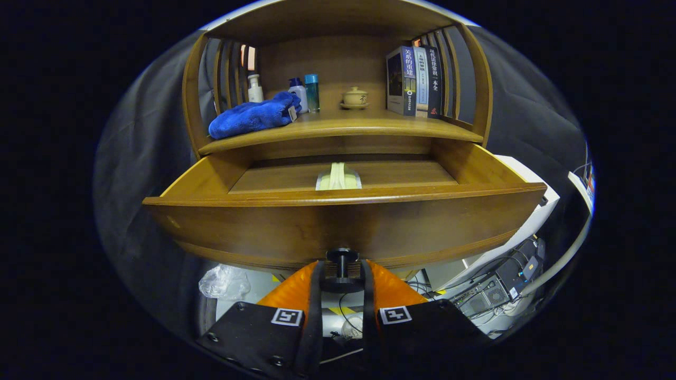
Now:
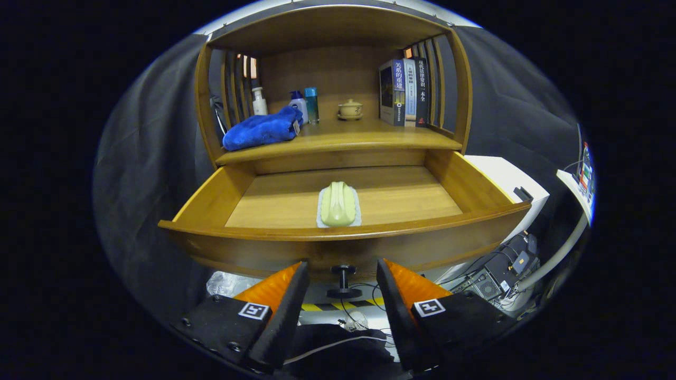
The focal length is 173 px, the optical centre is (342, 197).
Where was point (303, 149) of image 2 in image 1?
[299, 133]
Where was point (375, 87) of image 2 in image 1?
[381, 77]
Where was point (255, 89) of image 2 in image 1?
[251, 77]
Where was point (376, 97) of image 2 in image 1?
[383, 87]
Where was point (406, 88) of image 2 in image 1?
[418, 75]
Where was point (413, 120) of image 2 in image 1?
[425, 110]
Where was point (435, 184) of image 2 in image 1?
[448, 179]
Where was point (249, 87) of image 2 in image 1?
[245, 75]
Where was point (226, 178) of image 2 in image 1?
[210, 169]
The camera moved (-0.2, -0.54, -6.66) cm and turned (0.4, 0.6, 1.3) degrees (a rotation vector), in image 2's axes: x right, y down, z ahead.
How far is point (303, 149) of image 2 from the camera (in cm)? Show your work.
Match in image 1: (299, 133)
Lens distortion: too large to triangulate
Depth by eye ≈ 32.0 cm
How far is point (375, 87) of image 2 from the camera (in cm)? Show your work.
Match in image 1: (381, 77)
Lens distortion: too large to triangulate
Depth by eye ≈ 53.3 cm
